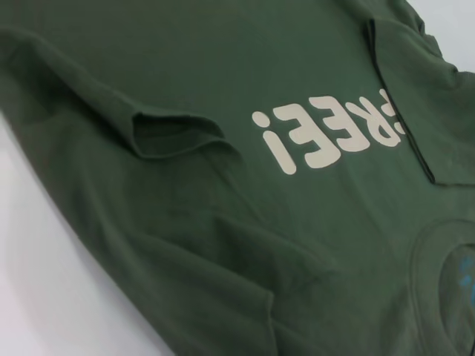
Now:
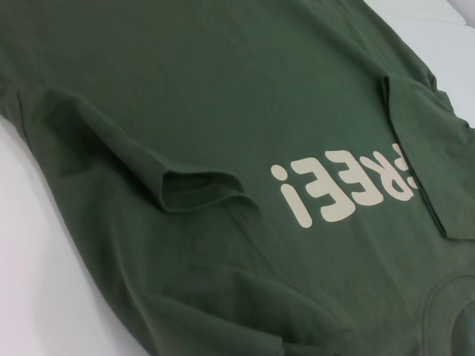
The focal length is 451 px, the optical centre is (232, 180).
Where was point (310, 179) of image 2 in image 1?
[294, 126]
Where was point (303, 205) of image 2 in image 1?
[286, 151]
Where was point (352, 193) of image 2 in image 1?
[338, 140]
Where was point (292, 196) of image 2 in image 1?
[275, 143]
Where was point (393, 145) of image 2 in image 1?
[380, 91]
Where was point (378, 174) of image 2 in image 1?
[365, 120]
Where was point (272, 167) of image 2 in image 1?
[253, 114]
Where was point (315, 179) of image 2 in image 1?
[299, 125]
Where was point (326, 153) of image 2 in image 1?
[310, 99]
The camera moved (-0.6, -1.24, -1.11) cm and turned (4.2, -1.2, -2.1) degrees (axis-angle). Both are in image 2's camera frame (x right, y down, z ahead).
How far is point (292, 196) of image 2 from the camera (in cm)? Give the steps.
In image 1: (275, 143)
Lens distortion: small
Corrected for the turn = (275, 143) rotated by (-4.2, 1.2, 2.1) degrees = (285, 178)
Disparity in y = 178 - 196 = -18 px
Pixels from centre = 178 - 180 = -2 px
Depth = (focal length * move down - pixels from centre * move ahead) / disparity = (451 * (-1.24) - (-2) * (-1.11)) / (-18) = (-559.24 - 2.22) / (-18) = -561.46 / (-18) = 31.2 cm
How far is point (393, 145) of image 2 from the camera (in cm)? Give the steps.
In image 1: (380, 91)
Lens distortion: small
Corrected for the turn = (380, 91) rotated by (-4.2, 1.2, 2.1) degrees = (391, 130)
Disparity in y = 130 - 145 = -15 px
Pixels from centre = 130 - 180 = -50 px
Depth = (focal length * move down - pixels from centre * move ahead) / disparity = (451 * (-1.24) - (-50) * (-1.11)) / (-15) = (-559.24 - 55.5) / (-15) = -614.74 / (-15) = 41.0 cm
